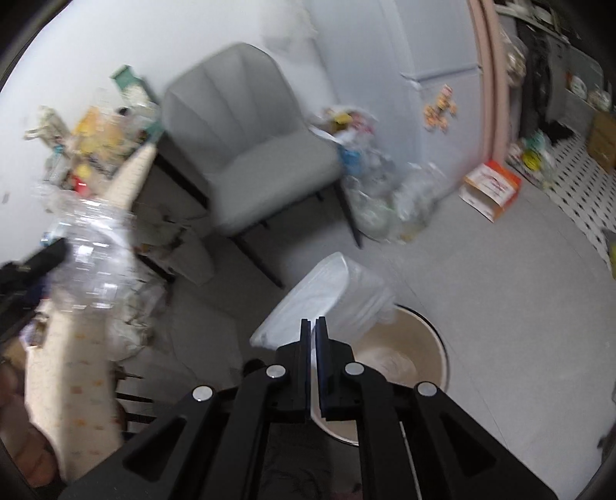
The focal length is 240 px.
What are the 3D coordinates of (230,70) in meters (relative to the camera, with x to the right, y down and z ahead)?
(-0.292, -0.729, 0.630)

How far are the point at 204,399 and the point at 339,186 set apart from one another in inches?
27.30

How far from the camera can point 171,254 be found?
3.354ft

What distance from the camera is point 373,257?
91.4 centimetres

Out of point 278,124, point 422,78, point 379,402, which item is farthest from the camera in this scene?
point 278,124

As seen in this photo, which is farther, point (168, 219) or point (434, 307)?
point (168, 219)

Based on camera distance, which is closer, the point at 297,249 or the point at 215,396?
the point at 215,396

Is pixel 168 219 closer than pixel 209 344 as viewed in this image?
No

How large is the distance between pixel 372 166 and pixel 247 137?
51.5 centimetres

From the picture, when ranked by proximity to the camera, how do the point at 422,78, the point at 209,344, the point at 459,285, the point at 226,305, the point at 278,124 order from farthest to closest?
the point at 226,305 > the point at 209,344 > the point at 278,124 > the point at 459,285 > the point at 422,78

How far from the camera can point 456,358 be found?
1.997 ft

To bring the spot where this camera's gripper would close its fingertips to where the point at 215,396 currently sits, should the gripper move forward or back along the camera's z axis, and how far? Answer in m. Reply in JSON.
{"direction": "back", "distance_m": 0.065}

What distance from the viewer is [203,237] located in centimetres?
130.0

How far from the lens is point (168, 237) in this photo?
3.685 feet

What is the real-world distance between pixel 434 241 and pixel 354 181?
1.327 feet

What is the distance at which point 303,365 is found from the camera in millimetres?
86

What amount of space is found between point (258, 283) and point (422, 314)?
0.706 meters

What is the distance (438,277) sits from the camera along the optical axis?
0.771 metres

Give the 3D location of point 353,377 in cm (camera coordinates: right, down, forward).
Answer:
(1.5, 3.9, 7.3)

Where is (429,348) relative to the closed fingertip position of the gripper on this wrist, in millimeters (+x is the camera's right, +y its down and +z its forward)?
(206, 108, 217)

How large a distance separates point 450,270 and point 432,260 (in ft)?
0.268

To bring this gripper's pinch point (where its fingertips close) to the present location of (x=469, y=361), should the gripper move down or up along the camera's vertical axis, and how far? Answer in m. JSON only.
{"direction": "down", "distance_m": 0.279}

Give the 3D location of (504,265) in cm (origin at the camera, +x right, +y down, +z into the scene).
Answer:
(75.5, 0.5, 67.9)

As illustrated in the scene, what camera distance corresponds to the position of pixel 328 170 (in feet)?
2.039

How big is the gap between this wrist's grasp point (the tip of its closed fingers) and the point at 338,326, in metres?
0.035

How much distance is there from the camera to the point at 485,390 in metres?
0.510

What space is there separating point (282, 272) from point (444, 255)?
683mm
